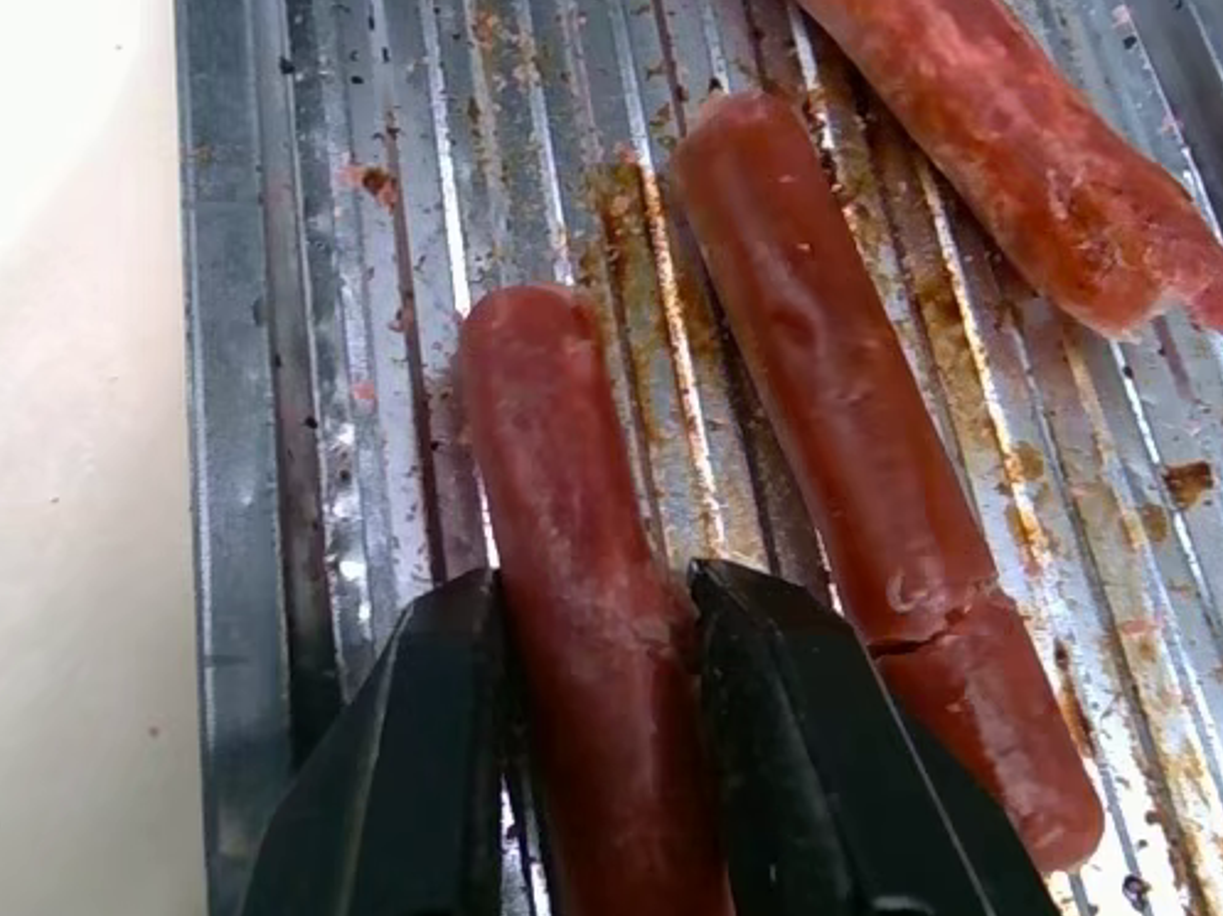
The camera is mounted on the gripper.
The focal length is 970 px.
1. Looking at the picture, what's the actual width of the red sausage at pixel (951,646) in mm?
15
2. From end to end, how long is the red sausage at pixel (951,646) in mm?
90
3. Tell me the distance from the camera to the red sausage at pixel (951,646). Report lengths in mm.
96
